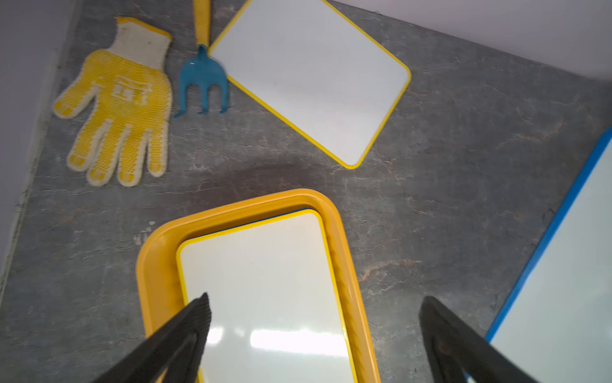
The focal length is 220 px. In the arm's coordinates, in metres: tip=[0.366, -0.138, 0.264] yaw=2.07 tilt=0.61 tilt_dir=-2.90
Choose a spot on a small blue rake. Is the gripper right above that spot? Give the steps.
Small blue rake: at (203, 79)
Going straight down, the gripper lands at: (281, 244)
Gap right in the image ≈ -0.123 m
Gap up in the image ≈ 0.242 m
Image right, in the arm's axes = (cos(yaw), sin(yaw)) = (cos(2.07), sin(2.07)) = (-0.479, 0.878)
Image up, in the arm's axes = (-sin(yaw), cos(yaw)) = (-0.878, -0.479)
Move = gap right · image right + gap up · image up = -0.123 · (-0.479, 0.878) + 0.242 · (-0.878, -0.479) = (-0.154, -0.224) m
Target = tip + move = (0.366, -0.138) + (-0.154, -0.224) = (0.212, -0.362) m
Distance to move = √((-0.154)² + (-0.224)²) = 0.272 m
Lined up (within 0.02 m)? 0.272 ≥ 0.02, so no
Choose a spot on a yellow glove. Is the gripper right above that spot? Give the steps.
Yellow glove: at (116, 106)
Going straight down, the gripper lands at: (281, 244)
Gap right in the image ≈ -0.244 m
Gap up in the image ≈ 0.192 m
Image right, in the arm's axes = (cos(yaw), sin(yaw)) = (cos(2.07), sin(2.07)) = (-0.479, 0.878)
Image up, in the arm's axes = (-sin(yaw), cos(yaw)) = (-0.878, -0.479)
Move = gap right · image right + gap up · image up = -0.244 · (-0.479, 0.878) + 0.192 · (-0.878, -0.479) = (-0.052, -0.306) m
Target = tip + move = (0.366, -0.138) + (-0.052, -0.306) = (0.314, -0.444) m
Distance to move = √((-0.052)² + (-0.306)²) = 0.310 m
Lined up (within 0.02 m)? 0.310 ≥ 0.02, so no
